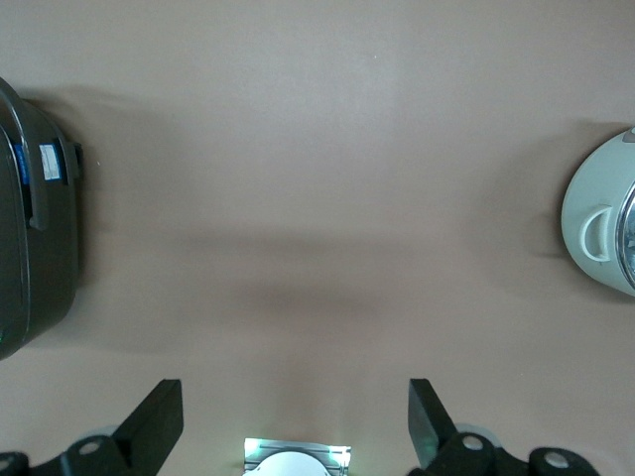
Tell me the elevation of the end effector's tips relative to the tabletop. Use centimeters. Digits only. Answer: 44.5
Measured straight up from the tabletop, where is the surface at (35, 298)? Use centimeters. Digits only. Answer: 13.8
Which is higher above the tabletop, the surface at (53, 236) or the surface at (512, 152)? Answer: surface at (53, 236)
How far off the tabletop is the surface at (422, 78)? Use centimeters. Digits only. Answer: 0.0
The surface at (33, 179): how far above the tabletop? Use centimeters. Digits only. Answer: 14.0
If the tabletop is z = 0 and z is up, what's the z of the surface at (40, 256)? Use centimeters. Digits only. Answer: 12.5
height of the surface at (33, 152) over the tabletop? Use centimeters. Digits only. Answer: 13.4
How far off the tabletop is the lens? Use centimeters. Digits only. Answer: 59.0
